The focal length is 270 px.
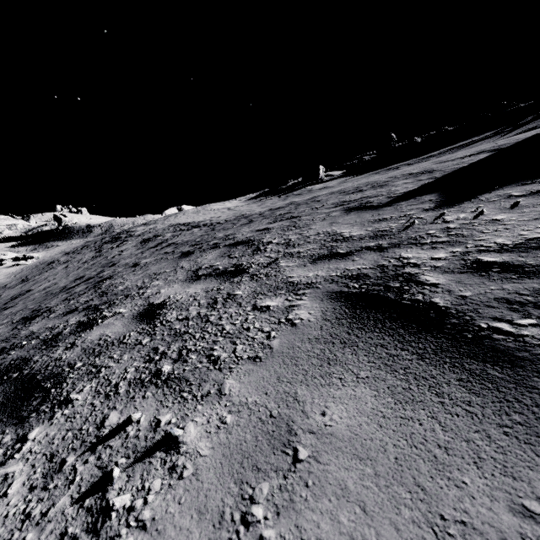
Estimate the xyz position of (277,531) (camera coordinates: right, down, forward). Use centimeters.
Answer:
(2, 66, 68)

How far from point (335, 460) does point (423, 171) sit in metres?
9.66

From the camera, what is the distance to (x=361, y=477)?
0.75m

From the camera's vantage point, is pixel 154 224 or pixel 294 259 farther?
pixel 154 224

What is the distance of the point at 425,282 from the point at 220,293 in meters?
1.83

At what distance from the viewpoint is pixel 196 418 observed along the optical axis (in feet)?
3.77

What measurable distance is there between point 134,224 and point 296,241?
178 ft

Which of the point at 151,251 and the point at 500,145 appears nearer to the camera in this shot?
the point at 500,145

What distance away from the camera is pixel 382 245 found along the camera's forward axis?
8.75 ft

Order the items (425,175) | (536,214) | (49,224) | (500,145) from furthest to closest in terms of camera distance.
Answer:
(49,224) → (500,145) → (425,175) → (536,214)

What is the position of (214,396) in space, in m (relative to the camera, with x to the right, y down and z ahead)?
(-0.26, 0.59, 1.25)

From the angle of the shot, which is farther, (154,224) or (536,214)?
(154,224)

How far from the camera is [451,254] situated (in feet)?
6.55

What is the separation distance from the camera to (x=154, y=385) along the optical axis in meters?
1.49

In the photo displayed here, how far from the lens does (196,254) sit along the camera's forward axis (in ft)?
19.6

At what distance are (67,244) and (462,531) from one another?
55.7m

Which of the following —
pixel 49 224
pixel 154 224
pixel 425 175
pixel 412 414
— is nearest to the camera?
pixel 412 414

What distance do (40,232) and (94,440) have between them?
3132 inches

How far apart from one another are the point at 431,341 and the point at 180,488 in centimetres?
111

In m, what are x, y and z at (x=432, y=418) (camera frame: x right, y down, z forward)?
(0.51, 0.47, 0.85)

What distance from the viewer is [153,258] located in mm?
8375

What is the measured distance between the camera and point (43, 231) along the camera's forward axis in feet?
201

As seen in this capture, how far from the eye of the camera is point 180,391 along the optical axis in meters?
1.37
